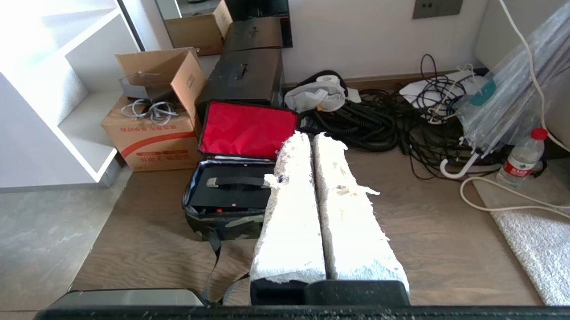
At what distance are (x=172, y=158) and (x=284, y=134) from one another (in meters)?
0.45

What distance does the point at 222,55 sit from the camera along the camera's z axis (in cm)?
116.8

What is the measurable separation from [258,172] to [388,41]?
805 mm

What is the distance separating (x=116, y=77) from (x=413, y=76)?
132.6cm

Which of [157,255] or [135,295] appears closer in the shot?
[135,295]

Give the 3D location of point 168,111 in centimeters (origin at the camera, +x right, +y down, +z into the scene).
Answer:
(-38.0, -16.1, 92.4)

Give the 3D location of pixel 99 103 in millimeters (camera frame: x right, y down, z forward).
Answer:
(-822, -252, 1255)

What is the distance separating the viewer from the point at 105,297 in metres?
0.50

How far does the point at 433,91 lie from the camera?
1133mm

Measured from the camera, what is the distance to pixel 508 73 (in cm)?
73.8

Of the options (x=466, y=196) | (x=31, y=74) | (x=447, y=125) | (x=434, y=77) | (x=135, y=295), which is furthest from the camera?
(x=434, y=77)

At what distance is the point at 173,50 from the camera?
1.02 metres

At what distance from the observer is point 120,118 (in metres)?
0.94

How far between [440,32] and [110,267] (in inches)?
56.62

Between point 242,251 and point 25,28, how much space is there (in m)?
1.06

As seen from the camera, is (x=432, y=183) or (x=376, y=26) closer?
(x=432, y=183)

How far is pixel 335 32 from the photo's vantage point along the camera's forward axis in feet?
3.80

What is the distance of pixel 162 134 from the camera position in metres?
0.96

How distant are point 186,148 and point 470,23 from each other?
46.87 inches

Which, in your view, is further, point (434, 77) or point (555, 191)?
point (434, 77)

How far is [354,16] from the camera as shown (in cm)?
111.2

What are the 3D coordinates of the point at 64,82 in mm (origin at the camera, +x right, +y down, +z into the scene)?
(-931, -333, 1200)

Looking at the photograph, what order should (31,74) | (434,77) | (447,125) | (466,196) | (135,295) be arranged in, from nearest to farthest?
(135,295)
(31,74)
(466,196)
(447,125)
(434,77)
